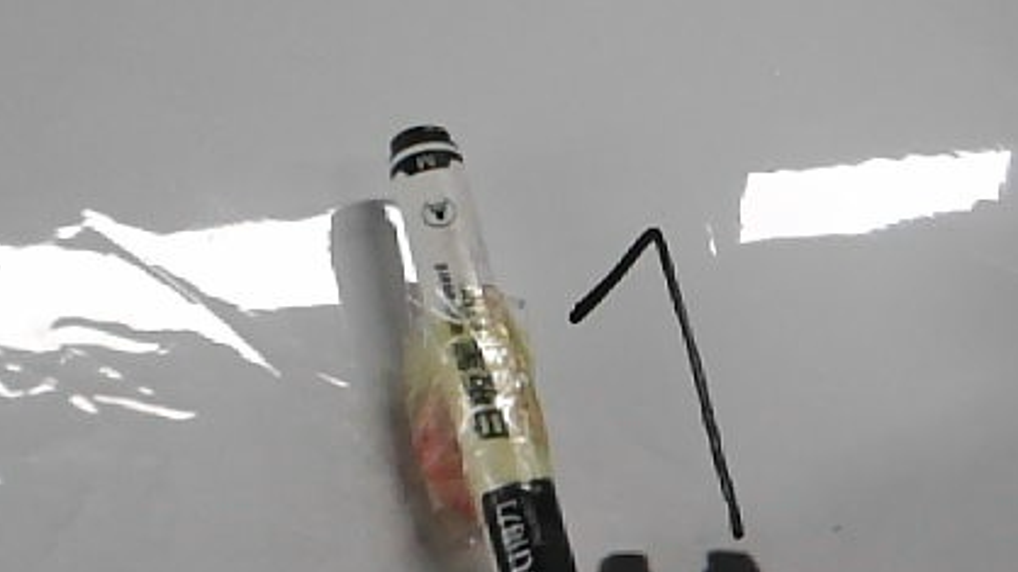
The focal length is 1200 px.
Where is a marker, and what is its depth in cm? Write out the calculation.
Location: (473, 402)
Edge pixels: (410, 411), (531, 382)
Apparent size = √((531 - 410)² + (411 - 382)²) = 124 px
True size ≈ 2.5 cm
Distance from the camera = focal length × true size / apparent size = 1200 × 2.5 / 124 = 24.2 cm
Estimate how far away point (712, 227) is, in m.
0.33
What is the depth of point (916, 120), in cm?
41.5
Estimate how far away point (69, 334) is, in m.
0.22
